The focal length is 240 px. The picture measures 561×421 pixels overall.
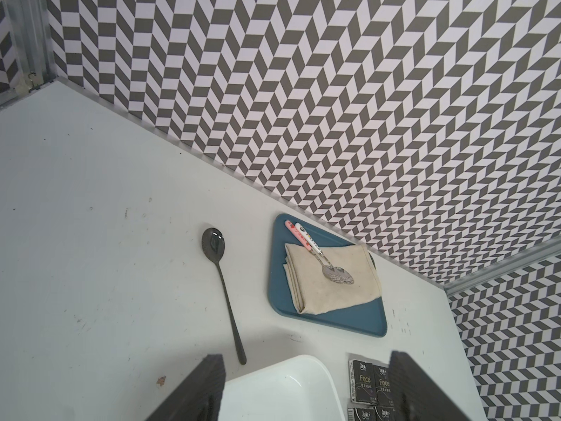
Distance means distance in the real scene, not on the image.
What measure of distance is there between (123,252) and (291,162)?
352mm

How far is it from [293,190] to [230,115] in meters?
0.215

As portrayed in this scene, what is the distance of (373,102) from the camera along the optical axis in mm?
439

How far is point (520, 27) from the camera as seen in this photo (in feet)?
1.143

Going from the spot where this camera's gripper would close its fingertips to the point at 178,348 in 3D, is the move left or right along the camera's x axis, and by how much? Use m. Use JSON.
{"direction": "left", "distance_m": 0.142}

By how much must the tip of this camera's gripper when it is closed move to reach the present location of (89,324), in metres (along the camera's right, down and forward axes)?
(-0.234, 0.074, 0.195)

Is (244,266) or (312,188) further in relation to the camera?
(312,188)

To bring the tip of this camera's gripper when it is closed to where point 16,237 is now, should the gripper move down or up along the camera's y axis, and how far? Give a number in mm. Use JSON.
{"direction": "up", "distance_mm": 24}

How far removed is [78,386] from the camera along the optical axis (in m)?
0.256

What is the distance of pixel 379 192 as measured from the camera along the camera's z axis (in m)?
0.575

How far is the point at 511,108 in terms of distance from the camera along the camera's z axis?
0.424 metres

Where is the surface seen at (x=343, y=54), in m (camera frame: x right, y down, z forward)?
(0.104, -0.238, 0.391)

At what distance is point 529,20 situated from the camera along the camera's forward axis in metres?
0.342

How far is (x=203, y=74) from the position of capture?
1.397ft

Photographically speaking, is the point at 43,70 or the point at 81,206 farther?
the point at 43,70

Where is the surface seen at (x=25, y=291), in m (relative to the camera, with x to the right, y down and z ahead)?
(-0.289, 0.086, 0.277)

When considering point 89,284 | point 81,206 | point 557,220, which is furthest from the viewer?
point 557,220

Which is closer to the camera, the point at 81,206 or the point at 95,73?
the point at 81,206

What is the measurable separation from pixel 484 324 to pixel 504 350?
0.260ft

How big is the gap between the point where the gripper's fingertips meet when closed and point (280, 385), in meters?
0.330

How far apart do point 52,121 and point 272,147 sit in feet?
1.197

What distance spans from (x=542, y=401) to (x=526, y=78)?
2.423 feet

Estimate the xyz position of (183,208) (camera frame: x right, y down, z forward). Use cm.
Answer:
(-17.4, -0.2, 43.5)

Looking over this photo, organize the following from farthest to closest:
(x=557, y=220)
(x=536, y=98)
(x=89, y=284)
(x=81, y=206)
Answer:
(x=557, y=220), (x=536, y=98), (x=81, y=206), (x=89, y=284)

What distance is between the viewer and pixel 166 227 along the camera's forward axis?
0.402 meters

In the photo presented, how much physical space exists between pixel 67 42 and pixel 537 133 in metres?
0.863

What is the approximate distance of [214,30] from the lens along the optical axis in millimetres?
381
